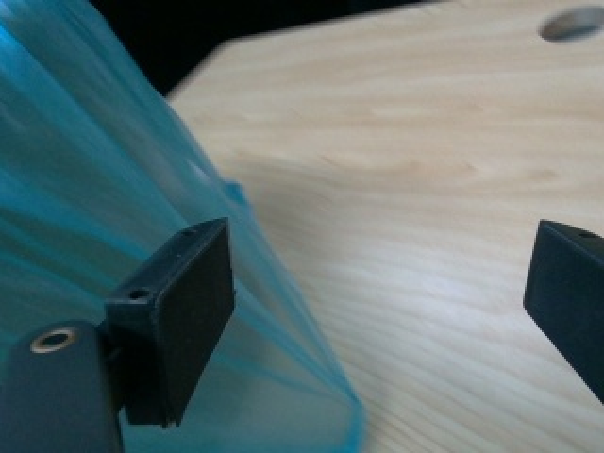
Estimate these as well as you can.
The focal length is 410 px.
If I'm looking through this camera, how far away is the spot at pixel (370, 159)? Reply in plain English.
The spot at pixel (370, 159) lies at roughly 322 mm from the camera.
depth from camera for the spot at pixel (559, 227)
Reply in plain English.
From where the picture was taken, the spot at pixel (559, 227) is about 88 mm away.
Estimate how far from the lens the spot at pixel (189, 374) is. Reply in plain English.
The depth of the spot at pixel (189, 374) is 79 mm.
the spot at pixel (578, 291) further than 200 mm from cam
No.
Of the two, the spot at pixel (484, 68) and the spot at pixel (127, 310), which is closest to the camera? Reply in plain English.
Of the spot at pixel (484, 68) and the spot at pixel (127, 310), the lower depth value goes to the spot at pixel (127, 310).
